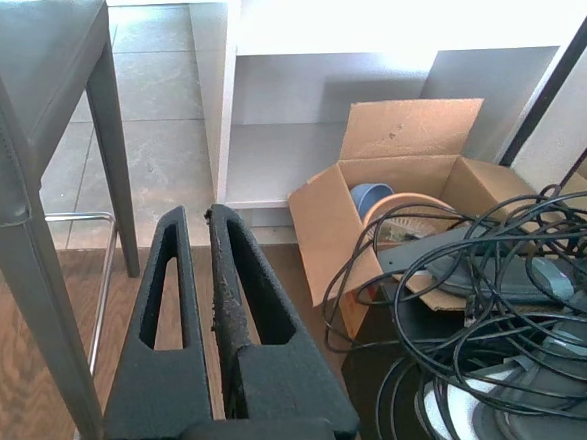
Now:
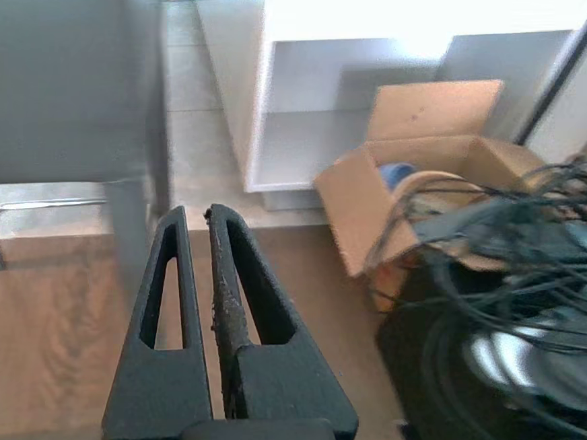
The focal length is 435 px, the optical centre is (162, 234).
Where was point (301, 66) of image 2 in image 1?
[279, 78]
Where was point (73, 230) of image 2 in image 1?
hidden
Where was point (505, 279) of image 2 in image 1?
[464, 323]
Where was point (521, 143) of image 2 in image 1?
[507, 164]
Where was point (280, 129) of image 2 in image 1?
[253, 143]
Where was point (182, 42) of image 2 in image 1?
[172, 47]
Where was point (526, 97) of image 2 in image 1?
[511, 115]
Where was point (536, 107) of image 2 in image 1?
[521, 128]
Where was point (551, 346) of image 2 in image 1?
[502, 404]
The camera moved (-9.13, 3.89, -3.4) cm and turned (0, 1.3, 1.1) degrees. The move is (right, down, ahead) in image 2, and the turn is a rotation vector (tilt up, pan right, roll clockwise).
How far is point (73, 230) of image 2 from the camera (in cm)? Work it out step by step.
Match in image 1: hidden, so can't triangulate
Depth by eye ~ 101.1 cm
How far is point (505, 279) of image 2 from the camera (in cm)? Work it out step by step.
Match in image 1: (464, 323)
Lens distortion: too large to triangulate
Depth by eye ~ 52.1 cm
